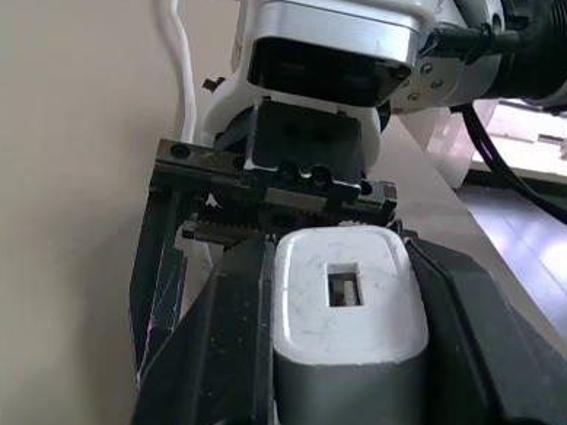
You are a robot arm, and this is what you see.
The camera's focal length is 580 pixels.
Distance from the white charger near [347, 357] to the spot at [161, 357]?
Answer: Approximately 0.9 inches.
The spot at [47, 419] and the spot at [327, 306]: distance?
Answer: It comes to 4.7 inches.
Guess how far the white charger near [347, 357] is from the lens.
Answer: Roughly 2.9 inches.
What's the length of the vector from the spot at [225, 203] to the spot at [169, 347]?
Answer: Straight line: 4.9 inches.
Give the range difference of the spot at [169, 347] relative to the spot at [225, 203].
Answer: Just about -4.8 inches.
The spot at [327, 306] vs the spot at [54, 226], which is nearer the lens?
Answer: The spot at [327, 306] is closer to the camera.
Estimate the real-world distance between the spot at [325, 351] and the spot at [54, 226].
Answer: Straight line: 7.4 inches.
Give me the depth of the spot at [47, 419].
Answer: I'd estimate 6.4 inches.
